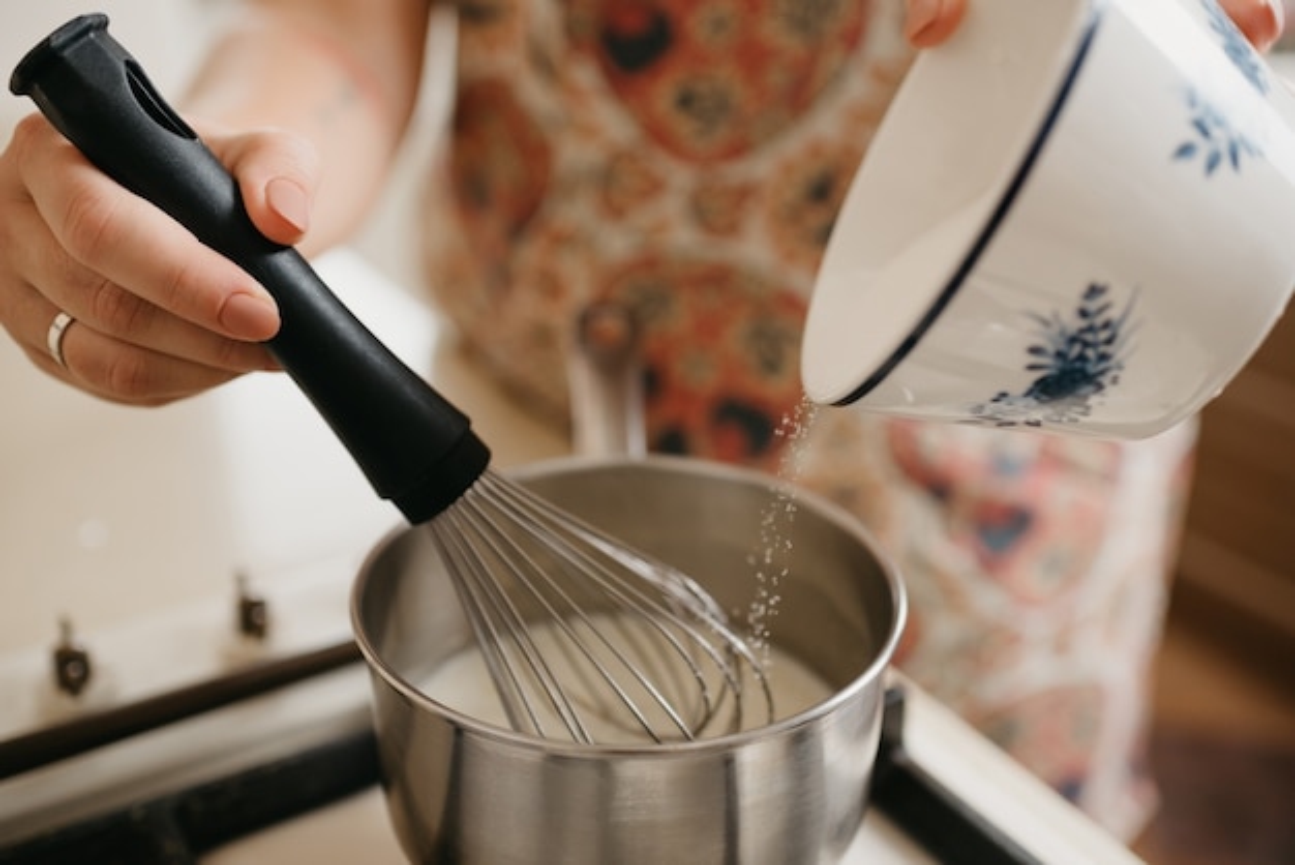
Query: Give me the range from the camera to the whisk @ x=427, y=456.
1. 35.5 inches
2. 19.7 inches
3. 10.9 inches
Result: 2
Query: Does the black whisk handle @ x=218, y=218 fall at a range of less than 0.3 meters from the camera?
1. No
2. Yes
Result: 1
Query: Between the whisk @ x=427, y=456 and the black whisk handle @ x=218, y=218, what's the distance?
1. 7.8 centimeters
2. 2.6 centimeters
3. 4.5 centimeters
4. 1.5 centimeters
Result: 1
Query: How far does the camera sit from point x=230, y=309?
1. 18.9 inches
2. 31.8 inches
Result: 1
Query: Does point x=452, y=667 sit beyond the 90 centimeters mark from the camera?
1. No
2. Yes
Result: 1
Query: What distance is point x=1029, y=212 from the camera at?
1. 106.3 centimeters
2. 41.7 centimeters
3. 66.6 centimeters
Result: 2
